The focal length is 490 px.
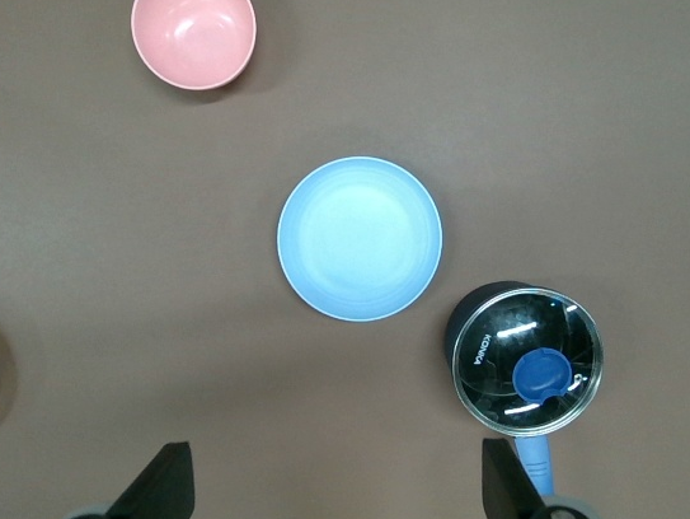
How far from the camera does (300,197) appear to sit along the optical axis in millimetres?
600

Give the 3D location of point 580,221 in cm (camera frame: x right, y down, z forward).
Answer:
(29.7, -4.7, 60.6)

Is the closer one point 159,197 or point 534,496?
point 534,496

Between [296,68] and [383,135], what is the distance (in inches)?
5.20

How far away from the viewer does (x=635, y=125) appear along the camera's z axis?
593 mm

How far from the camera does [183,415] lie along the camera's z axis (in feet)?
2.122

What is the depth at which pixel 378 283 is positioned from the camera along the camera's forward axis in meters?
0.622

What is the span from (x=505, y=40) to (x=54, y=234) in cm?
60.8

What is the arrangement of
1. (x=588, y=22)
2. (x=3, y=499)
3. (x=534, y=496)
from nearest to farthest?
(x=534, y=496)
(x=588, y=22)
(x=3, y=499)

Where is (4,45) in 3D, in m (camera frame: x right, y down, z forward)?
(-0.408, -0.257, 0.613)

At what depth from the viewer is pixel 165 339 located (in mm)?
639

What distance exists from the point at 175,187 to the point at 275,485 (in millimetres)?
408

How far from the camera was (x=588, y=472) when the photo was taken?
63.5cm

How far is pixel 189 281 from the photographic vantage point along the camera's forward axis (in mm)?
632

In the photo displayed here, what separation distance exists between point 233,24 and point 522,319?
478mm

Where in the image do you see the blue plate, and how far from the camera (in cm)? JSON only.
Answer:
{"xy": [360, 237], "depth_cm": 61.7}

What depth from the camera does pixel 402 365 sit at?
633mm

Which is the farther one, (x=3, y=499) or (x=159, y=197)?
(x=3, y=499)
